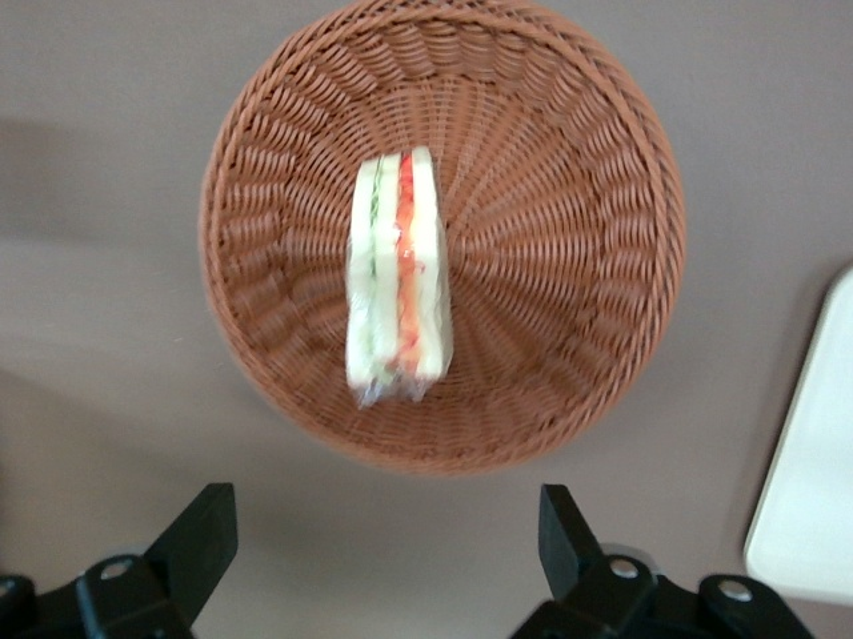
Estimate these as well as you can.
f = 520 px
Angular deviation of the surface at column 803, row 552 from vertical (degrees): 89
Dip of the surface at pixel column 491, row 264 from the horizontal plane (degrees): 3
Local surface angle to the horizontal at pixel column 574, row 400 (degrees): 62
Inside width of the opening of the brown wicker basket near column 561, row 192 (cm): 27
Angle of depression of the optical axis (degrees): 75
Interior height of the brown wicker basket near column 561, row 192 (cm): 4
